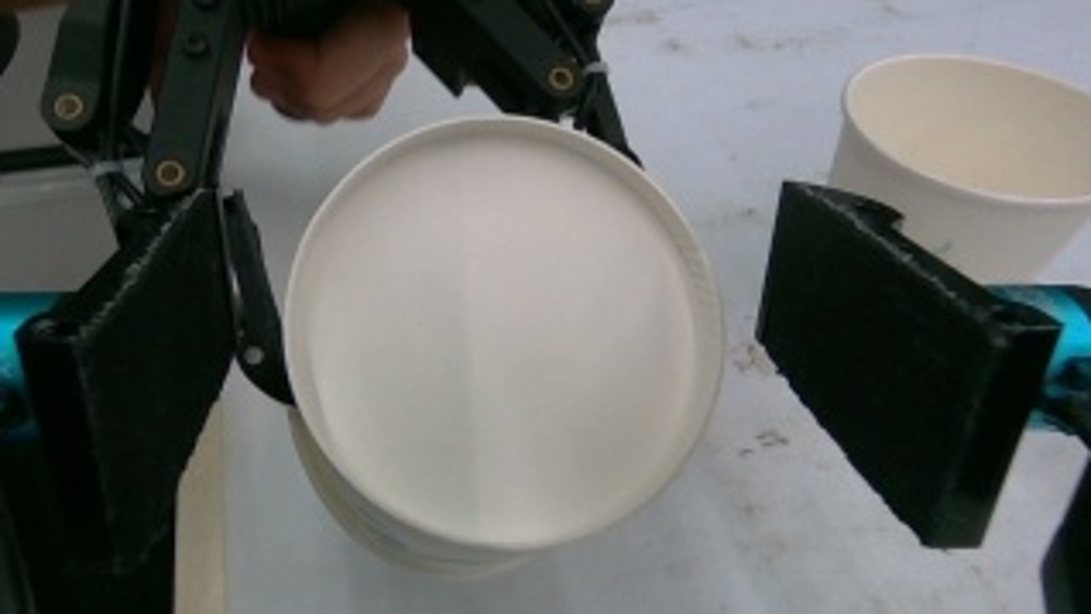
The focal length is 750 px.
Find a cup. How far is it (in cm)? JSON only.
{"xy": [982, 145], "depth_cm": 22.8}
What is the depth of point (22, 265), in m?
1.228
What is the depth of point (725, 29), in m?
0.412
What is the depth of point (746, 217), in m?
0.296
